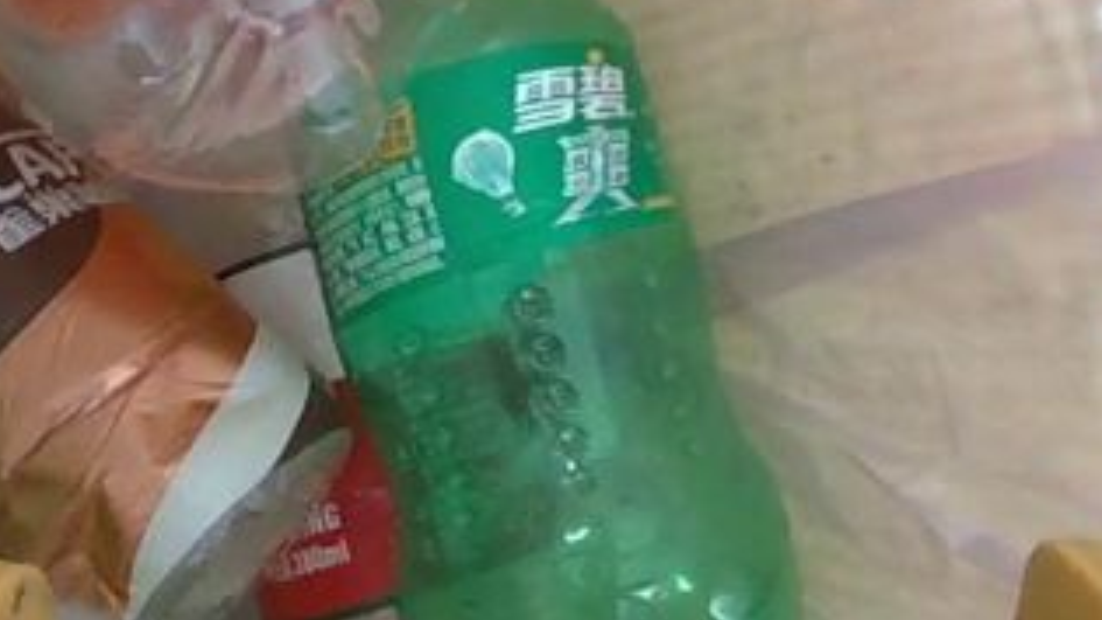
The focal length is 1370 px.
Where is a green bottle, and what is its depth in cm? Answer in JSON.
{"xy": [547, 366], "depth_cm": 19.8}
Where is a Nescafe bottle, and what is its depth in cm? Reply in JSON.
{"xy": [5, 302], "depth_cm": 20.4}
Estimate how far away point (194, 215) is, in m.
0.247
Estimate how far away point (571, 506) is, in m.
0.195
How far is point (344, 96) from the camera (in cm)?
17.3
